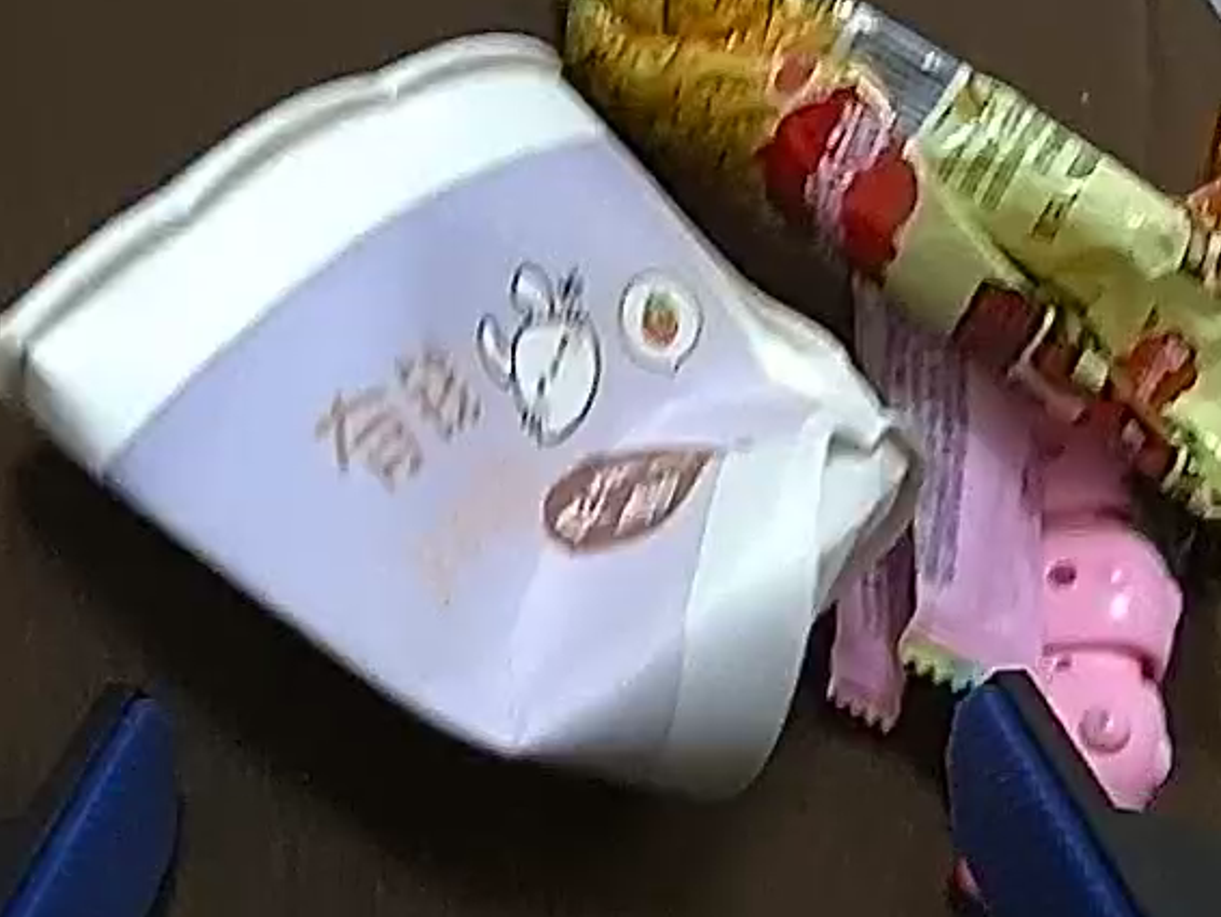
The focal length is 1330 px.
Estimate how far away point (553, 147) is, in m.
0.17
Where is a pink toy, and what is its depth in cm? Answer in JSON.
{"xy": [1101, 644], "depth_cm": 17.3}
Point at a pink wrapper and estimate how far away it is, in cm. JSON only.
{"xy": [950, 512], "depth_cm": 17.7}
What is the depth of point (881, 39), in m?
0.20
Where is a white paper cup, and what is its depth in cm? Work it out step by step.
Position in the image: (460, 378)
Endpoints: (201, 156), (792, 698)
Span in pixels = √((792 - 201)² + (698 - 156)²) = 802 px
True span ≈ 8.1 cm
Depth = focal length × true span / span in pixels = 1330 × 8.1 / 802 = 13.4 cm
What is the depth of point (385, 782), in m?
0.14
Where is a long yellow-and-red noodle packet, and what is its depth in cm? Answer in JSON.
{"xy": [958, 210], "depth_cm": 18.0}
